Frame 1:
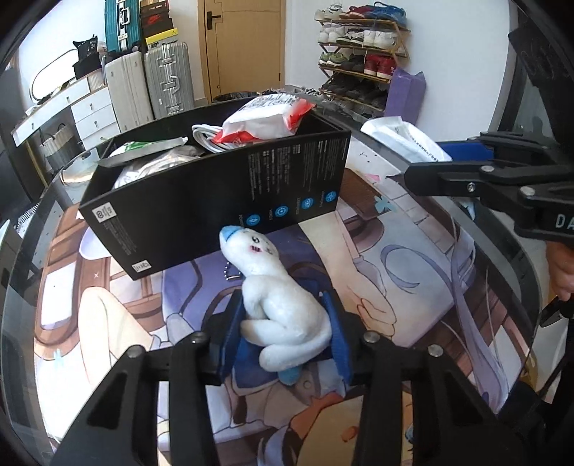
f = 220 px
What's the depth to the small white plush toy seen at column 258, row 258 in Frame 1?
roughly 0.120m
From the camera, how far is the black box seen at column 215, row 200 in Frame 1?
roughly 0.124m
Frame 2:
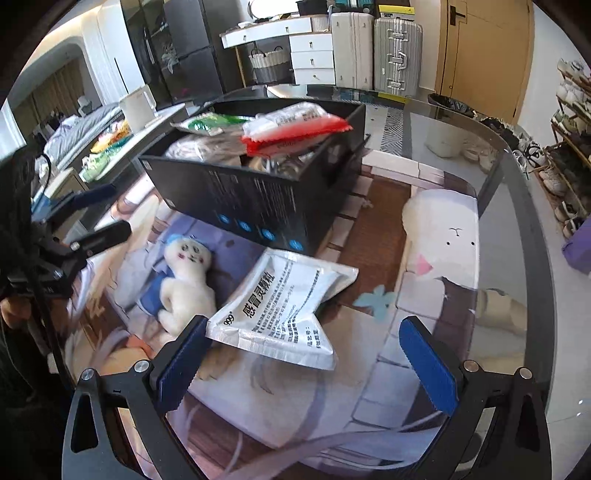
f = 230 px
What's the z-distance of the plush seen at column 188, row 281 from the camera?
roughly 0.135m
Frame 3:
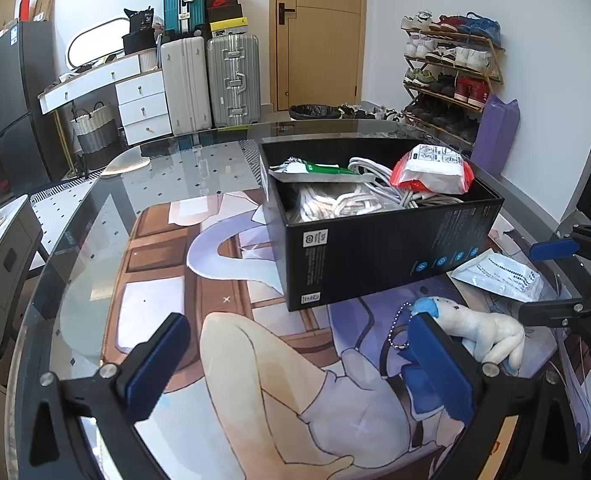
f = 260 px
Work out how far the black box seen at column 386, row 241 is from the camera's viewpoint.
roughly 0.149m
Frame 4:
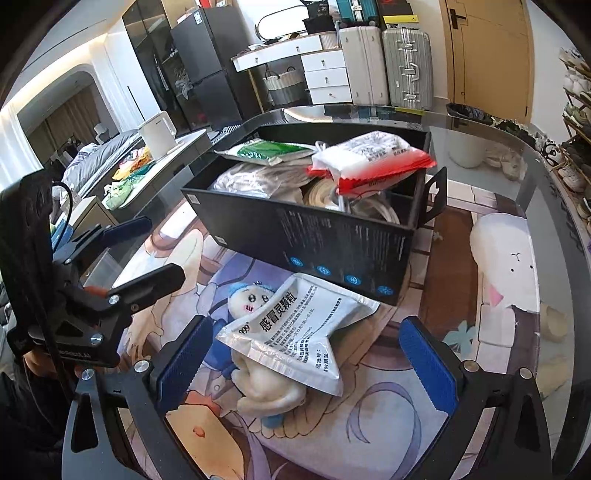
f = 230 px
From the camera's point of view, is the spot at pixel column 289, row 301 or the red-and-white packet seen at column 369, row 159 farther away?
the spot at pixel column 289, row 301
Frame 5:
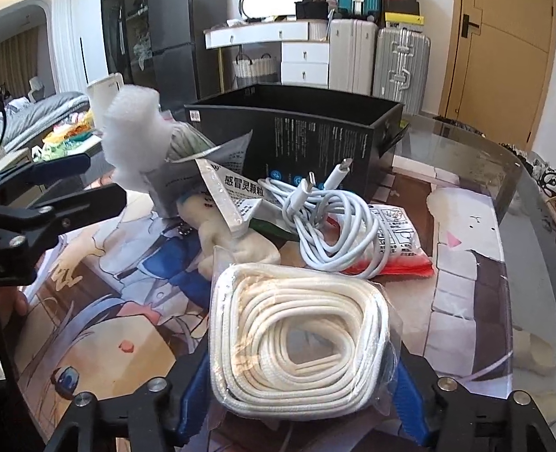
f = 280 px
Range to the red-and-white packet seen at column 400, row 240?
roughly 0.154m
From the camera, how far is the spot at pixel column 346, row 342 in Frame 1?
roughly 0.078m
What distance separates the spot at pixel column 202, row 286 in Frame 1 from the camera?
roughly 0.138m
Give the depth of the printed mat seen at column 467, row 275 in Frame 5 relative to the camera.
roughly 0.155m
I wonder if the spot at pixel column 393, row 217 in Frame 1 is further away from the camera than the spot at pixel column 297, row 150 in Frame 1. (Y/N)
Y
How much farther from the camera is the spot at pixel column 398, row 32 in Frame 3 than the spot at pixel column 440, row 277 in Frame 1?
1.413m
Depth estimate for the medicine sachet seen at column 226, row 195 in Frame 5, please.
roughly 0.155m
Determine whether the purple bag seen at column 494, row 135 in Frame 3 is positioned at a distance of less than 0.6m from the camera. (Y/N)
N
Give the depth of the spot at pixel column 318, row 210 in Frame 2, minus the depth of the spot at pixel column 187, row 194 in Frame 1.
0.026m
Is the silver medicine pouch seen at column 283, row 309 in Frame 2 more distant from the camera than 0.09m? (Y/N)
Y
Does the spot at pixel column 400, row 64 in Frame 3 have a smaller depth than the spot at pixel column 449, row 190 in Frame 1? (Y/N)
N
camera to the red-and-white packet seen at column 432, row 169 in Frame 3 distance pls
roughly 0.171m
